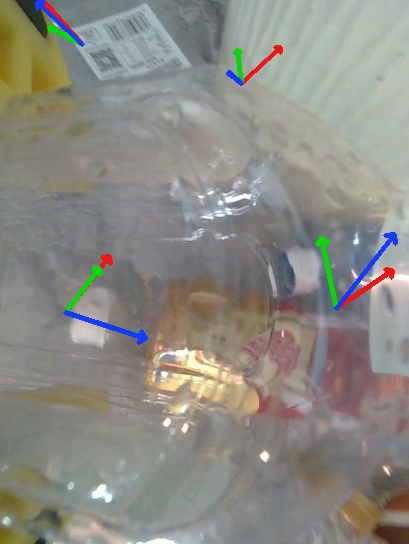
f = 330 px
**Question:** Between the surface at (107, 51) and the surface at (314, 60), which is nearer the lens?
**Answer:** surface at (314, 60)

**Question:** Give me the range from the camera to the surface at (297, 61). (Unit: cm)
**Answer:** 16

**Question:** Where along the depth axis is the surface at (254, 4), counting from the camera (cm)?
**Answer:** 17

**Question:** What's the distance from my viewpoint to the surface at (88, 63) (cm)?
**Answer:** 21

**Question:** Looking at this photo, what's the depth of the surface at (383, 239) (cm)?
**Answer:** 15

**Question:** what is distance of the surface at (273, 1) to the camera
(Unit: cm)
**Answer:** 16

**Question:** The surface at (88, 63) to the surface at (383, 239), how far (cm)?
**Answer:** 20

